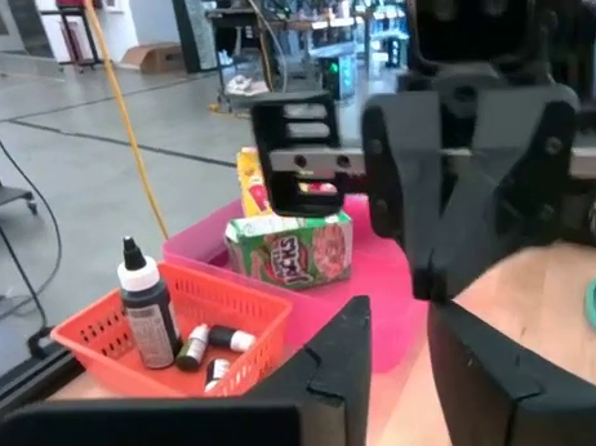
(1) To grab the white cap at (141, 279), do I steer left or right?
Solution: Left.
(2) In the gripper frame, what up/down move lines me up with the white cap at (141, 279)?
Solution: Down: 8.3 centimeters.
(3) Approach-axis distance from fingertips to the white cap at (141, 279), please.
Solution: 18.9 centimeters.
